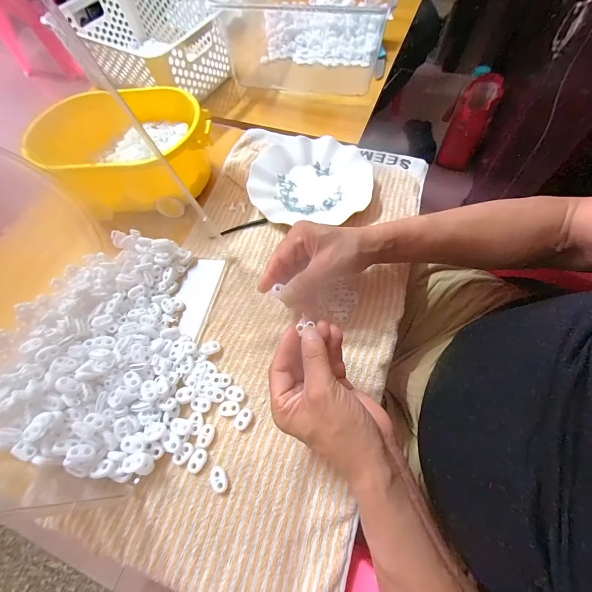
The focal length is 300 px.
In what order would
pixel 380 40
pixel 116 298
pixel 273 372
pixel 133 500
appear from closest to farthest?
pixel 273 372
pixel 133 500
pixel 116 298
pixel 380 40

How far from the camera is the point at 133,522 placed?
0.29 metres

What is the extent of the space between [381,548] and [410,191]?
1.429ft

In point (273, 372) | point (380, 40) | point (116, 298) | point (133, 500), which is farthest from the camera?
point (380, 40)

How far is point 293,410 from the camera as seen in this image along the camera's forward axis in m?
0.25

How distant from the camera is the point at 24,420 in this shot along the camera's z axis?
0.925 ft

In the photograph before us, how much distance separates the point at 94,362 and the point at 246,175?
13.41 inches

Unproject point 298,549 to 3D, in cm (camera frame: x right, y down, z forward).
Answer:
(0.3, 23.1, 26.9)

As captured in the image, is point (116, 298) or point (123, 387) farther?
point (116, 298)

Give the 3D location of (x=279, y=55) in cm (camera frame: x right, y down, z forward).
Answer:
(-3.6, -53.0, 65.1)

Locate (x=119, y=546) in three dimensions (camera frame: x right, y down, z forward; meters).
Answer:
(-0.166, 0.237, 0.279)

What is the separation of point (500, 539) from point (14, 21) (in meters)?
2.66

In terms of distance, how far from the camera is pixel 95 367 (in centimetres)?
31.1

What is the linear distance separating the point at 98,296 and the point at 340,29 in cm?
71.2

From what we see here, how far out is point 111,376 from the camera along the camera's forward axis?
316 millimetres

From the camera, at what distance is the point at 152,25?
66.9 centimetres

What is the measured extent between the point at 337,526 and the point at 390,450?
4.15 inches

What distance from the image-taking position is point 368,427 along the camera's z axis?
22.4 cm

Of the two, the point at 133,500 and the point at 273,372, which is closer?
the point at 273,372

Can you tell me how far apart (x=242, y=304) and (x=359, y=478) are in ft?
0.78

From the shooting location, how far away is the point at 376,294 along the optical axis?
1.235 feet

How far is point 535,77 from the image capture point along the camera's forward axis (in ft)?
2.98

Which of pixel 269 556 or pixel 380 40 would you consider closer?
pixel 269 556
